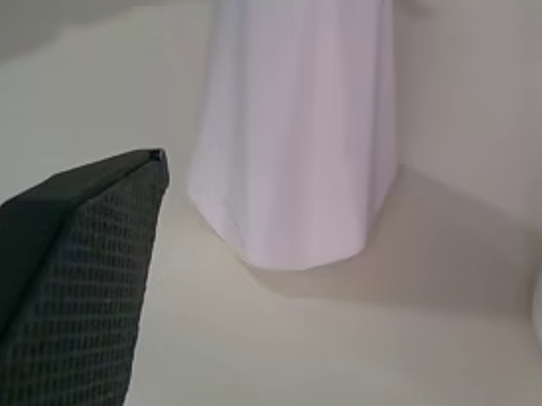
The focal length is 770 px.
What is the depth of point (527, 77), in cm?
39.7
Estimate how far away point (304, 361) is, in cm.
27.1
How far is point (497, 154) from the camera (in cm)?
35.4
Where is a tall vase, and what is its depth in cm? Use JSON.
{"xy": [298, 83], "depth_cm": 25.1}
